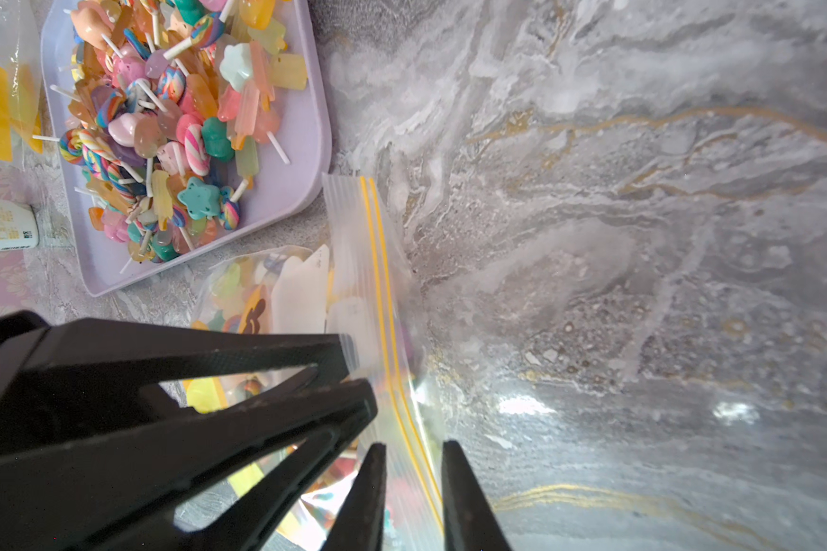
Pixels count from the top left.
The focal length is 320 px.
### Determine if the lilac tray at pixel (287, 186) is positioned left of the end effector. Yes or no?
Yes.

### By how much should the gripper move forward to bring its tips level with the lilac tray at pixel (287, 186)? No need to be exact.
0.13 m.

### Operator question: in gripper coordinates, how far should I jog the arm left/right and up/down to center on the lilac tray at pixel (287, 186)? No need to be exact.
Left 0.07 m; up 0.05 m.

